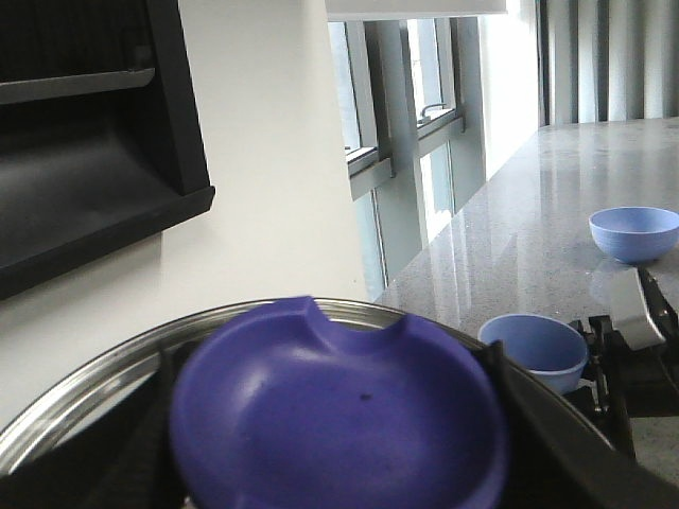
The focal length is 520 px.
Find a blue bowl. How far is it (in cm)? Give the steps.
Position in the image: (300, 410)
Endpoints: (172, 403), (499, 403)
Size in the image = 499 − 172 = 327 px
Actual size ≈ 5.2 cm
Distance from the camera = focal length × actual size ÷ size in the image = 520 × 5.2 ÷ 327 = 8.3 cm
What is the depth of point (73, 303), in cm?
44.0
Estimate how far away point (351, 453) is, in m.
0.084
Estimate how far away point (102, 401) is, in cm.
22.3
